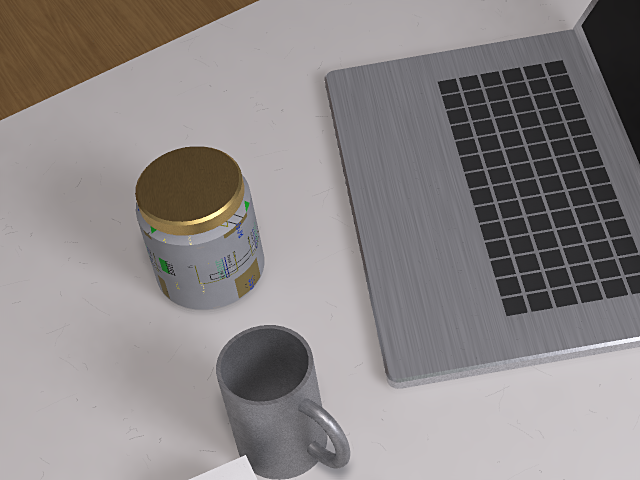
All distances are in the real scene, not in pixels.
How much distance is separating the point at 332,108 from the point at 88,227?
23.4cm

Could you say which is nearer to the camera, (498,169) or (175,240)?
(175,240)

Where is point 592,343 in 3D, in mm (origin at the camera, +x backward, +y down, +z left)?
(-956, 75, -198)

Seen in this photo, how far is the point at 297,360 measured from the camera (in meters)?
0.910

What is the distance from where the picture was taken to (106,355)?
1011mm

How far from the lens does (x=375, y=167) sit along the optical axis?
1094 millimetres

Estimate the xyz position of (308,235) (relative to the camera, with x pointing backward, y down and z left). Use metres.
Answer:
(-1.069, -0.004, 0.009)

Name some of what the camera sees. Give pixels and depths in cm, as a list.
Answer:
- jar (199,227): 95.7 cm

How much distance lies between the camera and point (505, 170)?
107.5 cm

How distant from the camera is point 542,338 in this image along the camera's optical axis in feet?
3.162

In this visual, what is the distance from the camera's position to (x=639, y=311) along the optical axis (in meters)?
0.970

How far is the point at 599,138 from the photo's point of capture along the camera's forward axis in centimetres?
108.9

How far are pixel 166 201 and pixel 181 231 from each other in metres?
0.027

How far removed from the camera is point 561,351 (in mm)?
955

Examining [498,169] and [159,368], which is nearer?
[159,368]

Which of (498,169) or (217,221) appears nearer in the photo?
(217,221)

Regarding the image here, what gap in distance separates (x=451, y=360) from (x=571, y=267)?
124mm

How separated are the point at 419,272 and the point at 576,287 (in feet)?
0.392
